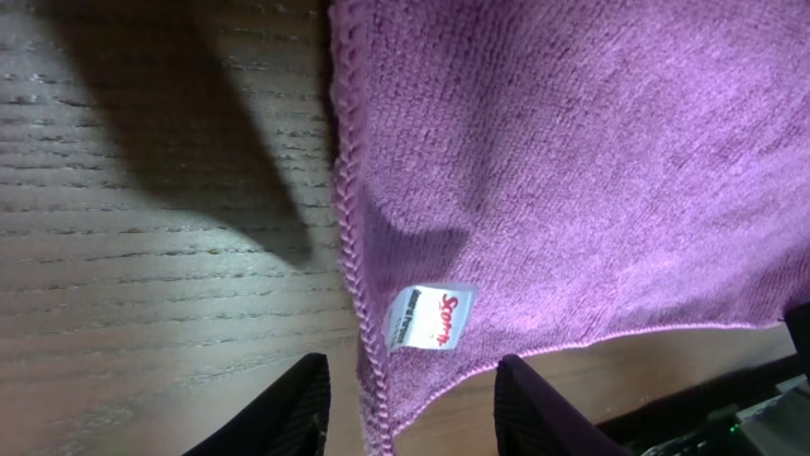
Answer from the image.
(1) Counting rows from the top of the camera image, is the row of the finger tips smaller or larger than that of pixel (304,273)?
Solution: larger
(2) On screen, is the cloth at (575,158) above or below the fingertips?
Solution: above
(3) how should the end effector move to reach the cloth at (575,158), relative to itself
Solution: 4.4 cm to the right, 4.2 cm up, 3.3 cm forward
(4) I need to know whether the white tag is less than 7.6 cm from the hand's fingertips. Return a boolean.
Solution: true
